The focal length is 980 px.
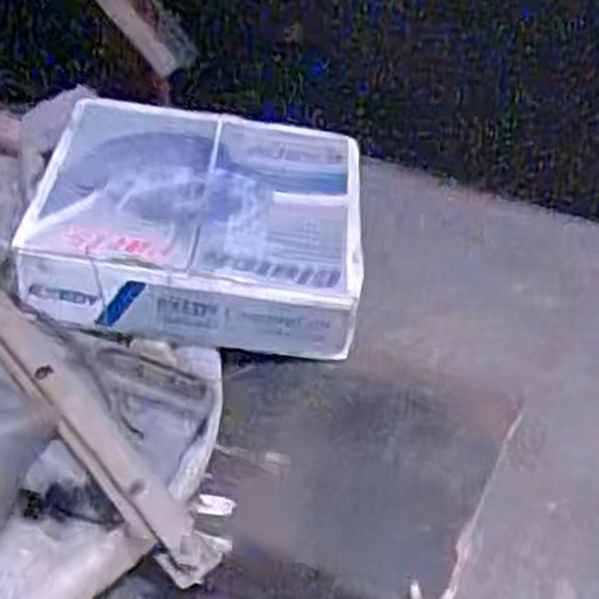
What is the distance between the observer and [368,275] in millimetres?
1268

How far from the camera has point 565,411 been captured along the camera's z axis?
0.996 metres

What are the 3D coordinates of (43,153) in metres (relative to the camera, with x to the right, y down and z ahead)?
(-0.309, -0.176, 1.229)

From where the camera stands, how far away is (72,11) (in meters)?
1.261

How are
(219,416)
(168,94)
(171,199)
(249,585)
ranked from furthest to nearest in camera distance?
(168,94) > (171,199) > (219,416) > (249,585)

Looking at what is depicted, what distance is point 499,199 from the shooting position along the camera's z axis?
1251 mm

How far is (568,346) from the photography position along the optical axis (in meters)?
1.082

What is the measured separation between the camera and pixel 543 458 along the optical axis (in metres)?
0.943

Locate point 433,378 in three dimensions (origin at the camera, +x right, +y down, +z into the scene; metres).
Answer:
(0.144, 0.085, 1.045)

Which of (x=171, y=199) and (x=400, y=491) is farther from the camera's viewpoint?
(x=171, y=199)

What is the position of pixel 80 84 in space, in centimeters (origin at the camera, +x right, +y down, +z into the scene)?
(-27.9, -27.3, 130.2)

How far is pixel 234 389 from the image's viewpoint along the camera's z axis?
3.290 feet

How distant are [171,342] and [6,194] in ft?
0.957

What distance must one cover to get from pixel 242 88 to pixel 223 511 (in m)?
0.604

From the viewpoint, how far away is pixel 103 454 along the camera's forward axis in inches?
33.64

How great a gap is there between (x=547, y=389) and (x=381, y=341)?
0.191 m

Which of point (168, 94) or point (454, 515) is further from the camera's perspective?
point (168, 94)

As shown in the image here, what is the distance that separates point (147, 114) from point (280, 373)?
403 mm

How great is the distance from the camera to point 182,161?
1.184 m

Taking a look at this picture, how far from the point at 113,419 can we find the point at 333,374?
9.96 inches

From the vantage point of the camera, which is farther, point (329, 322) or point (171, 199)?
point (171, 199)

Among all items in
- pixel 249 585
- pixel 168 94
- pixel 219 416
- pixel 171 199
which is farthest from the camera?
pixel 168 94

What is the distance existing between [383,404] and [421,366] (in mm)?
79
